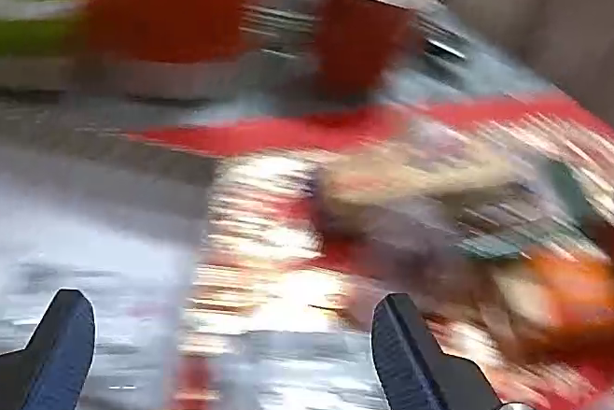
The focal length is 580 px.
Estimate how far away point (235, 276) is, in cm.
26.5
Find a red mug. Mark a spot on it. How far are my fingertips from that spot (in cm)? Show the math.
Where the fingertips would meet: pixel (231, 317), depth ≈ 13.1 cm
Red mug: pixel (365, 22), depth ≈ 40.2 cm
Ahead = object depth - fingertip depth = 40.2 - 13.1 = 27.1 cm
Right of the fingertips ≈ 9.7 cm
Down from the fingertips ≈ -14.0 cm
Straight-line distance = sqrt(ahead^2 + right^2 + down^2) = sqrt(27.1^2 + 9.7^2 + (-14.0)^2) = 32.0 cm
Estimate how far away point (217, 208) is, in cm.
28.4
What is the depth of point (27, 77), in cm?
36.8
